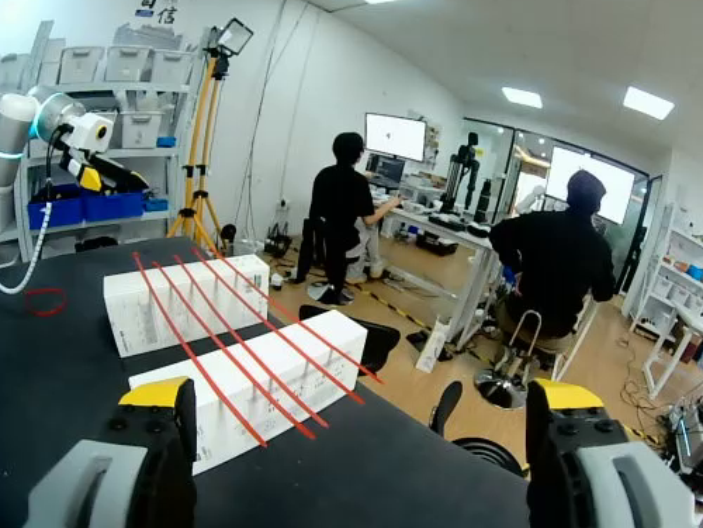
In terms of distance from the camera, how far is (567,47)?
1584 mm

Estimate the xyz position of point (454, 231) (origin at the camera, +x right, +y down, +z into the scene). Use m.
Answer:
(0.633, -0.197, 1.735)

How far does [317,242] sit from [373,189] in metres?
0.776

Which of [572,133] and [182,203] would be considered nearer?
[182,203]

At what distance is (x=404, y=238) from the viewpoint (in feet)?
14.123

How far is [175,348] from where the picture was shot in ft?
1.294

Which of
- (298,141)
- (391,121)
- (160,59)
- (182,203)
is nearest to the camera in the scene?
(160,59)

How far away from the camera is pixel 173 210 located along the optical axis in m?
1.762

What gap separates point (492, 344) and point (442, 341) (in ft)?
2.487

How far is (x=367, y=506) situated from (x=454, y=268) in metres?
3.509

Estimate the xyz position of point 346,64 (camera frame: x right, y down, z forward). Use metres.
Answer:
(-0.076, -2.309, 2.873)

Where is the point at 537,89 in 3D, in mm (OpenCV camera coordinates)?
(2523, -2367, 2921)

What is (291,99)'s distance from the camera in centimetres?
260.8

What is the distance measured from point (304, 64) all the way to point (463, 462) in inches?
127.70

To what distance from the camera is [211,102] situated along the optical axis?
1.771 m

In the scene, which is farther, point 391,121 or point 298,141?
point 298,141

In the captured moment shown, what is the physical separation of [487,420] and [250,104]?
117.51 inches

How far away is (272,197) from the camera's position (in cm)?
292.3

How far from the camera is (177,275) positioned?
0.396 m

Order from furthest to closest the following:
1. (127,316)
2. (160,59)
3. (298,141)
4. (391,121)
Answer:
(298,141) > (391,121) > (160,59) > (127,316)

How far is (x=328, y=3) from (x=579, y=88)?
3009 mm

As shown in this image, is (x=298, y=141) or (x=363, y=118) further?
(x=363, y=118)

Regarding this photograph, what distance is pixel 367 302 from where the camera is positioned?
7.534 ft
